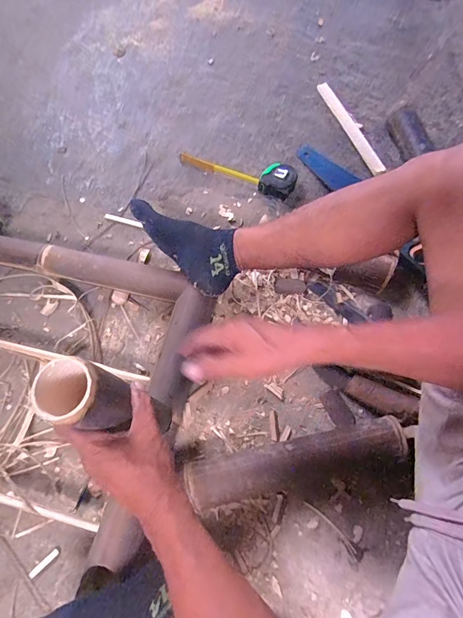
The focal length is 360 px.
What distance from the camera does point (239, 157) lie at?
88.3 cm

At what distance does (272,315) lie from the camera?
0.715 m

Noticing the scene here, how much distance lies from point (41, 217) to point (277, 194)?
1.797 feet

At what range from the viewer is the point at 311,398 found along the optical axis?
0.651 meters

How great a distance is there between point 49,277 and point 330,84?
0.864m

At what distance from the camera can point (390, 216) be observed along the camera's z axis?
1.568ft

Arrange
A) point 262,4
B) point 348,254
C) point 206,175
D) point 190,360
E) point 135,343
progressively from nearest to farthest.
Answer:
point 190,360, point 348,254, point 135,343, point 206,175, point 262,4

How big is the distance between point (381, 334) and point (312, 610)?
462 mm

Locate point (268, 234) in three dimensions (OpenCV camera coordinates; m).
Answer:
(0.060, -0.121, 0.583)

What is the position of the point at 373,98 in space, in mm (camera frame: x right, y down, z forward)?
(378, -558, 949)

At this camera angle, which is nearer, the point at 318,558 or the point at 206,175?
the point at 318,558

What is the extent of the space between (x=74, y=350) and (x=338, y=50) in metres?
1.087

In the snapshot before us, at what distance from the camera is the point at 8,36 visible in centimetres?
106.9

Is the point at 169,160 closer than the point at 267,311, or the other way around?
the point at 267,311

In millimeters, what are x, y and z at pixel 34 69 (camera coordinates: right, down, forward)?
(-569, -693, 1034)

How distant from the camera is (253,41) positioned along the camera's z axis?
1027 mm

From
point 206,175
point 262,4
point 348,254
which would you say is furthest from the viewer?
point 262,4

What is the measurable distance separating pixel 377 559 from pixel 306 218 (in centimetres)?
54.1

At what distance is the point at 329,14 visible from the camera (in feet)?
3.525

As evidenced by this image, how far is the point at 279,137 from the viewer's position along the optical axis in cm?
90.1

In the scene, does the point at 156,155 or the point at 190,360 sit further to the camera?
the point at 156,155

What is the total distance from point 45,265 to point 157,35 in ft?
2.643

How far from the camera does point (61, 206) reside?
2.751ft
